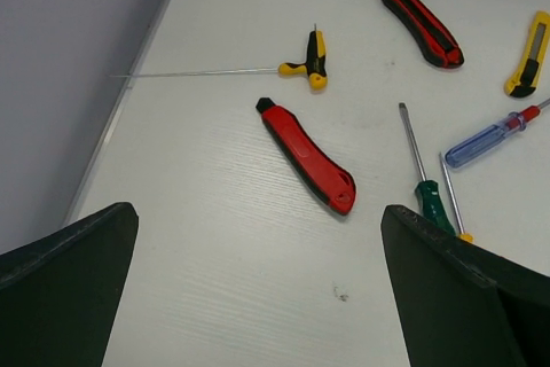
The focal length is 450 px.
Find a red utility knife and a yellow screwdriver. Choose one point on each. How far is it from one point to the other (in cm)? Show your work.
Red utility knife: pixel (334, 186), depth ≈ 45.3 cm
Yellow screwdriver: pixel (314, 68), depth ≈ 50.7 cm
Difference in the image plane ≈ 13.1 cm
Depth difference = 50.7 - 45.3 = 5.4 cm
Straight-line distance = √(difference in the image plane² + depth difference²) = √(13.1² + 5.4²) = 14.2 cm
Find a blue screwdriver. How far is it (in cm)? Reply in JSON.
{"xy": [504, 129], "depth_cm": 47.9}
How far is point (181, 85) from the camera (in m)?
0.519
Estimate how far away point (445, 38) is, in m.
0.515
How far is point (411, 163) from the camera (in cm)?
48.3
